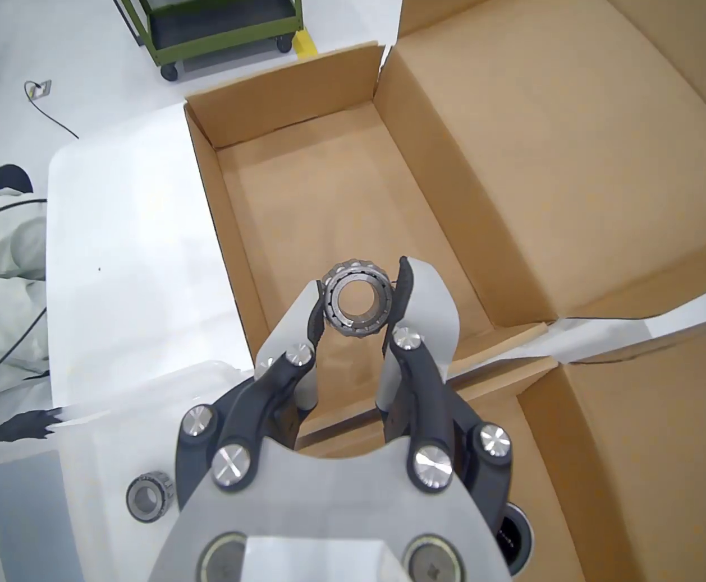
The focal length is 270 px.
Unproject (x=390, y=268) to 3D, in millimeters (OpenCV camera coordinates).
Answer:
(35, -23, 265)

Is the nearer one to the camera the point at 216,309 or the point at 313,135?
the point at 216,309

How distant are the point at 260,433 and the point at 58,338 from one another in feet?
1.098

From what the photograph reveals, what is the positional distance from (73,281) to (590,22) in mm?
573

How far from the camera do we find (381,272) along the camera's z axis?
0.121 meters

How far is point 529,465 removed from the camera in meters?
0.222

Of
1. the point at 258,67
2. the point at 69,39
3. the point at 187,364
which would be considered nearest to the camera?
the point at 187,364

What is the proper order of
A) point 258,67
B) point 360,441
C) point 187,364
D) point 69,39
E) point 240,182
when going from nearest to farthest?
point 360,441 → point 187,364 → point 240,182 → point 258,67 → point 69,39

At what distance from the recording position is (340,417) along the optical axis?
17.4 centimetres

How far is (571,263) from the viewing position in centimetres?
19.3

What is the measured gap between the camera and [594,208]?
19.3 centimetres

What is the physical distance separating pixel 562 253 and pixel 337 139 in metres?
0.250

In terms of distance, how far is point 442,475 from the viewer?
0.181 ft

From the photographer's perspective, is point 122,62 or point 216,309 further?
point 122,62

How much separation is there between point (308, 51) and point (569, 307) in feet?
4.737

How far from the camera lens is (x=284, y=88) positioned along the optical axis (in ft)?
0.854

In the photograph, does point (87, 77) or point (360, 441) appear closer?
point (360, 441)

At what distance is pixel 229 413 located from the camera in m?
0.069

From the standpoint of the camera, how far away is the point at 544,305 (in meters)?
0.195

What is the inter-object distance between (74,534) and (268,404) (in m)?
0.328

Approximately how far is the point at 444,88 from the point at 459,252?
5.96 inches

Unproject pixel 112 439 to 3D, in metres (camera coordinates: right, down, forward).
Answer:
(-0.221, 0.137, 0.229)

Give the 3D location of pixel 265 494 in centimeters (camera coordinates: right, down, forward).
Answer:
(-1.8, 4.2, 5.4)
